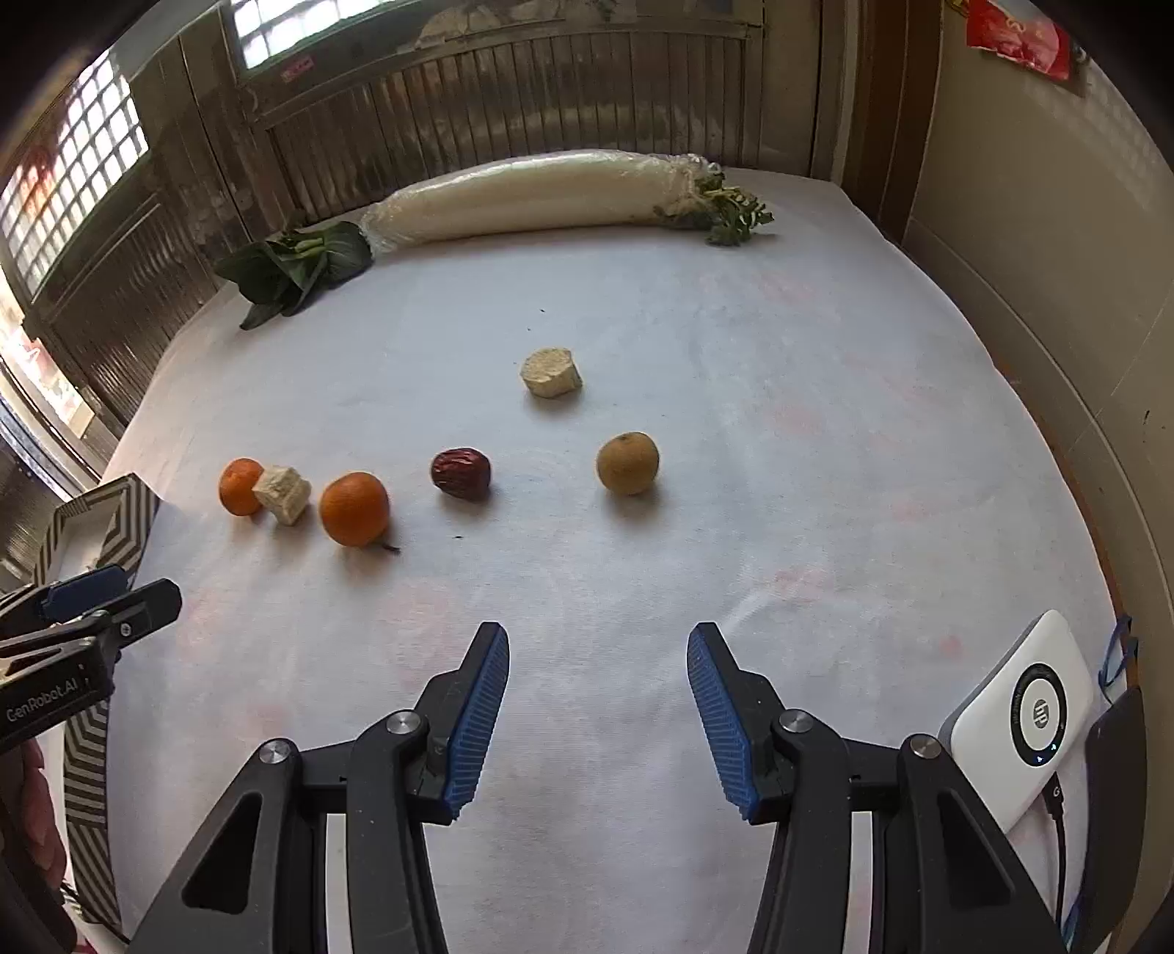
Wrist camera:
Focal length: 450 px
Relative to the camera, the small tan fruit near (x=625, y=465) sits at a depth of 6.8 in.
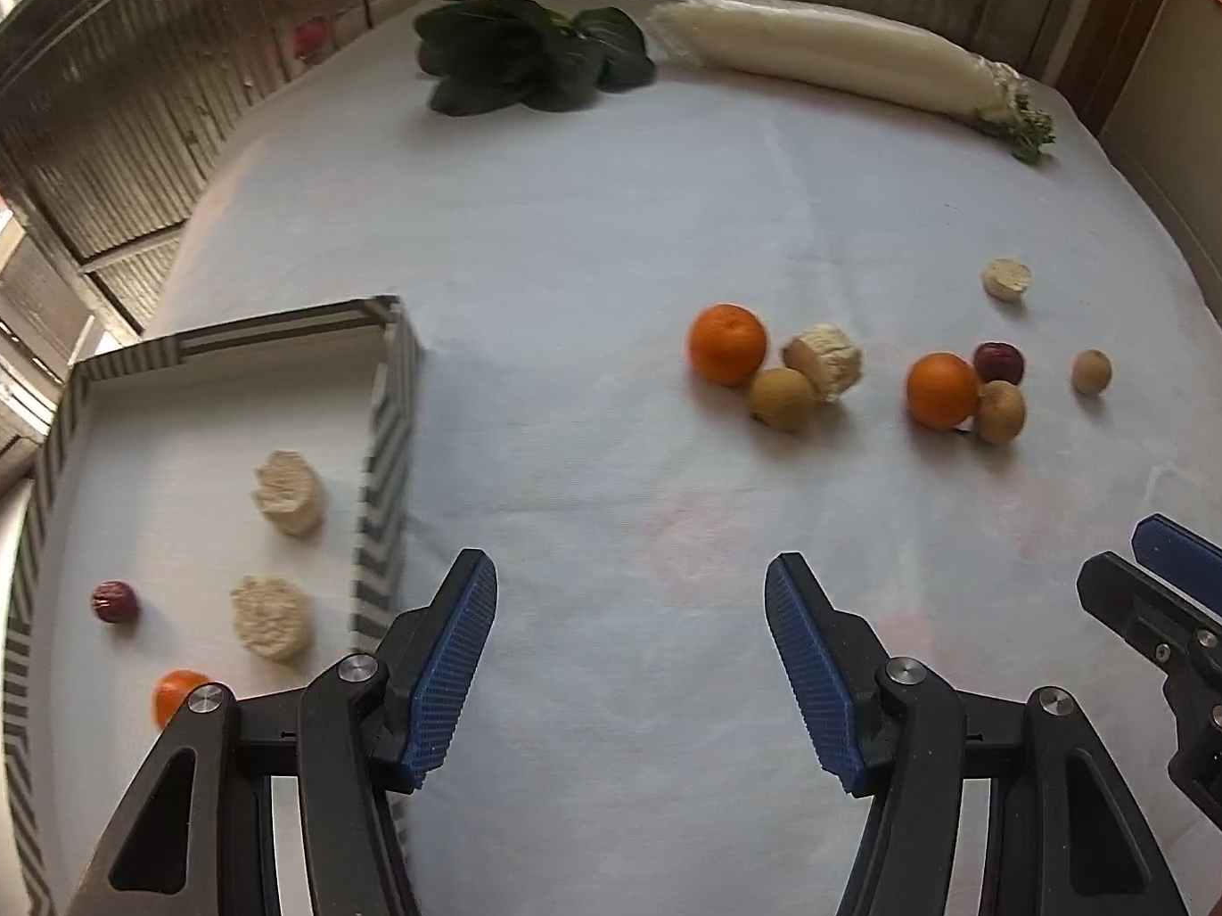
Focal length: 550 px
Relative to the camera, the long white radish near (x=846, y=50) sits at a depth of 12.1 in.
